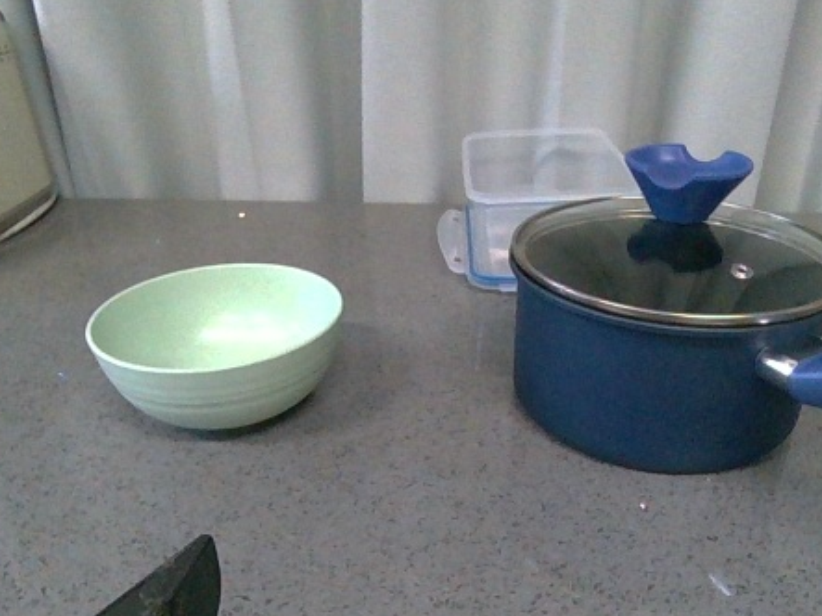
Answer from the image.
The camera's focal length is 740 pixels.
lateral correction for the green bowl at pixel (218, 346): left
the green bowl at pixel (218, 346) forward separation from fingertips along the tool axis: 0.326 m
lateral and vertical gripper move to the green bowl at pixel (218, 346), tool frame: 0.149 m left and 0.131 m down
